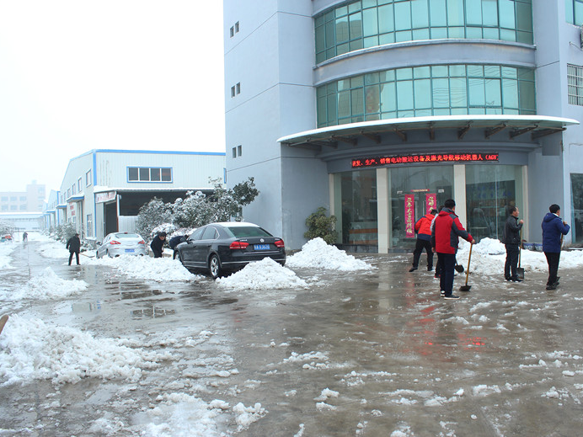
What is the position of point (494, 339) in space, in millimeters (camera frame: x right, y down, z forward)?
(2569, 1532, 6318)

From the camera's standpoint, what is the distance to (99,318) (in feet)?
27.7

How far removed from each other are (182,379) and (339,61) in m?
19.5

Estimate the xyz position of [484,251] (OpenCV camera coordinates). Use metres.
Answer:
(7.27, 1.24, 18.89)

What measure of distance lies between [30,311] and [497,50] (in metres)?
19.0

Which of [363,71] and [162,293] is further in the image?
[363,71]

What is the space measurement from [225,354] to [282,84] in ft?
61.8

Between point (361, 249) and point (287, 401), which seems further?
point (361, 249)

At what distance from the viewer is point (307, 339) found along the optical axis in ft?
21.5

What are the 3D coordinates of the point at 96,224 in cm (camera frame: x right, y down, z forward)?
(-1572, 48, 4060)

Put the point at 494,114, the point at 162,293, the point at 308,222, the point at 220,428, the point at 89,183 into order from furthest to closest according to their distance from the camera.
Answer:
the point at 89,183 → the point at 308,222 → the point at 494,114 → the point at 162,293 → the point at 220,428

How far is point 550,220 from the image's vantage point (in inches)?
400

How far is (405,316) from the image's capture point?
798cm

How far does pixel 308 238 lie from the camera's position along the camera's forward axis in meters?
23.6

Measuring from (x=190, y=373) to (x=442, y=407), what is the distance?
2.53 meters

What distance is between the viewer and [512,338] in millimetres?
6324

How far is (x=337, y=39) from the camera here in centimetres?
2258

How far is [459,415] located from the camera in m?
4.02

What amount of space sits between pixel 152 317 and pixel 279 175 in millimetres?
15409

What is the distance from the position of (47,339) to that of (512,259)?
9.80m

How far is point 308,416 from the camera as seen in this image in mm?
4093

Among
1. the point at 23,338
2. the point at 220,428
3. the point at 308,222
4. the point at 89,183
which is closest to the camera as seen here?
the point at 220,428
